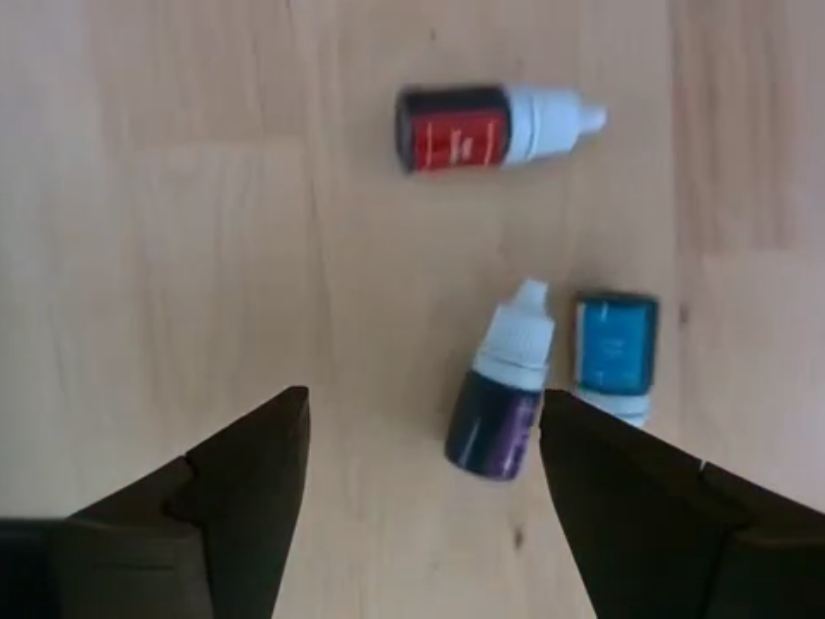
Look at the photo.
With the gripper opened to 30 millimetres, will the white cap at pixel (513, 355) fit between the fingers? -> Yes.
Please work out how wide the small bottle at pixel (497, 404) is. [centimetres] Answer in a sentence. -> The span of the small bottle at pixel (497, 404) from edge to edge is 1.8 centimetres.
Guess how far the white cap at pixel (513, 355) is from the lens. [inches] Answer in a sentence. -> The white cap at pixel (513, 355) is at a depth of 5.4 inches.
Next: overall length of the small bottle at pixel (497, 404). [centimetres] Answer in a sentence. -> The longest side of the small bottle at pixel (497, 404) is approximately 5.3 centimetres.
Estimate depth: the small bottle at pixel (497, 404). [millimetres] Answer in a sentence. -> The camera is separated from the small bottle at pixel (497, 404) by 136 millimetres.
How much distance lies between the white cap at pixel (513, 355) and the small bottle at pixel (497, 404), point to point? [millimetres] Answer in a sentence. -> The estimated distance from the small bottle at pixel (497, 404) to the white cap at pixel (513, 355) is 13 millimetres.
